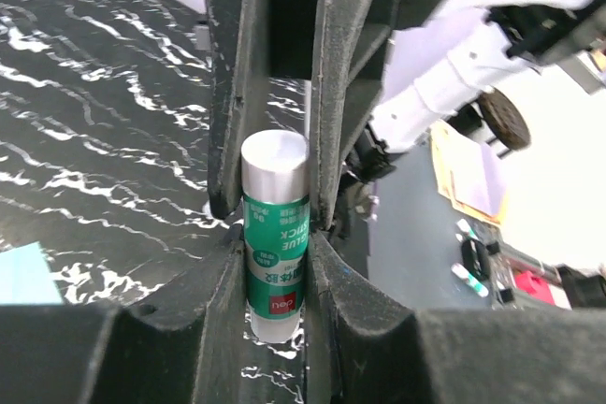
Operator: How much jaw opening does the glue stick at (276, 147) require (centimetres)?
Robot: 1.8 cm
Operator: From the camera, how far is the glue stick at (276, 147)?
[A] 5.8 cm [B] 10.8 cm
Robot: B
